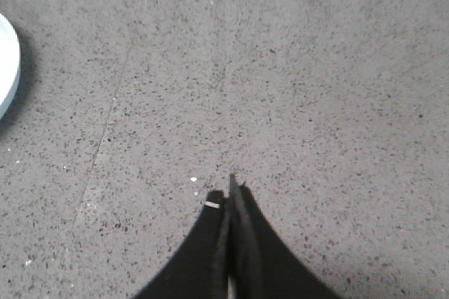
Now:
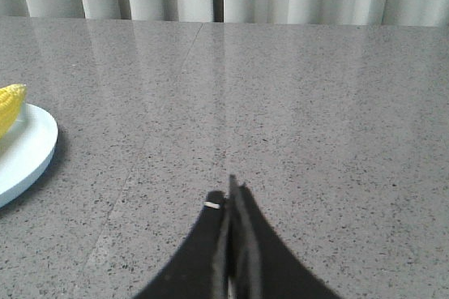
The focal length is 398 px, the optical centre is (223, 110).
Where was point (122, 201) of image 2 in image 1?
[108, 140]
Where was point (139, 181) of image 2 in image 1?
[126, 111]
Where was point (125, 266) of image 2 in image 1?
[118, 224]
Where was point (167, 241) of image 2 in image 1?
[162, 193]
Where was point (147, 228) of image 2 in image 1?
[139, 175]
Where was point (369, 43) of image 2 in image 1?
out of view
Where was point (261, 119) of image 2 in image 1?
[268, 18]
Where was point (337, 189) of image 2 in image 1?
[355, 122]
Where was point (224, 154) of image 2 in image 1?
[223, 72]
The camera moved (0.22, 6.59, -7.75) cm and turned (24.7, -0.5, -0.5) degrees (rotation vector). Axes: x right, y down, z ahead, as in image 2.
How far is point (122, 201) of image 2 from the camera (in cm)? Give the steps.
In image 1: (108, 140)
Lens distortion: small
With the camera's turn undone = (108, 140) rotated by (-24.7, 0.5, 0.5) degrees = (95, 329)
Disparity in y = 329 - 201 = 128 px
Pixels from centre = 329 - 110 = 219 px
Depth = (focal length × move down - pixels from centre × move ahead) / disparity = (398 × 6.59 - 219 × (-7.75)) / 128 = (2622.82 - (-1697.25)) / 128 = 4320.07 / 128 = 33.8 cm
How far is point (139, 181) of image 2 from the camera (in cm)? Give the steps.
In image 1: (126, 111)
Lens distortion: small
With the camera's turn undone = (126, 111) rotated by (-24.7, 0.5, 0.5) degrees = (119, 293)
Disparity in y = 293 - 181 = 112 px
Pixels from centre = 293 - 110 = 183 px
Depth = (focal length × move down - pixels from centre × move ahead) / disparity = (398 × 6.59 - 183 × (-7.75)) / 112 = (2622.82 - (-1418.25)) / 112 = 4041.07 / 112 = 36.1 cm
